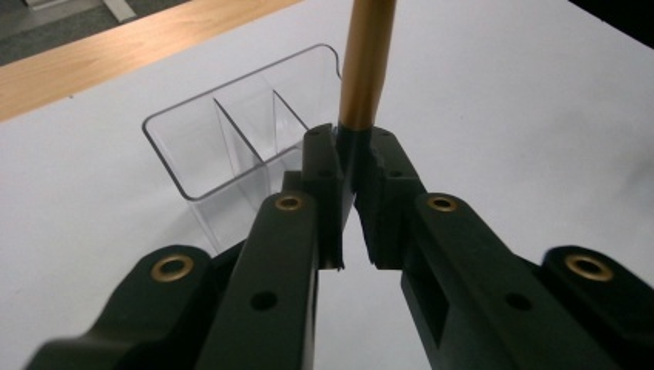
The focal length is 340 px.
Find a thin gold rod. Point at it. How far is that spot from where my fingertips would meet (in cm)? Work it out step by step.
Where the fingertips would meet: at (341, 170), depth ~ 10.8 cm
Thin gold rod: at (366, 63), depth ~ 8.6 cm
Ahead = object depth - fingertip depth = 8.6 - 10.8 = -2.2 cm
Right of the fingertips ~ 0.5 cm
Down from the fingertips ~ -2.7 cm
Total distance = sqrt(ahead**2 + right**2 + down**2) = sqrt((-2.2)**2 + 0.5**2 + (-2.7)**2) = 3.5 cm
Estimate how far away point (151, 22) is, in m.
0.392
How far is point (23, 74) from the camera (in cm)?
33.7
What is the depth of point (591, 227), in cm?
29.2
